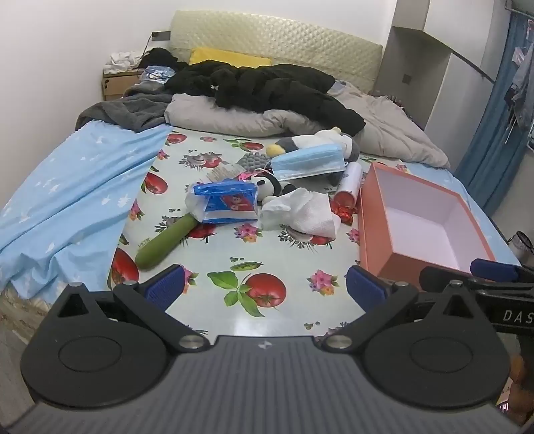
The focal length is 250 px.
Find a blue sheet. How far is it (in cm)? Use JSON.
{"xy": [62, 223], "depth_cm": 39.2}
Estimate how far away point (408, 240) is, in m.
0.56
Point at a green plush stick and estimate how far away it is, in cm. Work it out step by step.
Position in the image: (158, 247)
Edges: (159, 233), (172, 249)
Apparent size = √((172 − 159)² + (249 − 233)²) = 21 px
Real size ≈ 3.7 cm
Distance from the camera = focal length × real size / apparent size = 250 × 3.7 / 21 = 44.0 cm
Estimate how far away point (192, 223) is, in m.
0.47
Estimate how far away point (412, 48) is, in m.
1.69
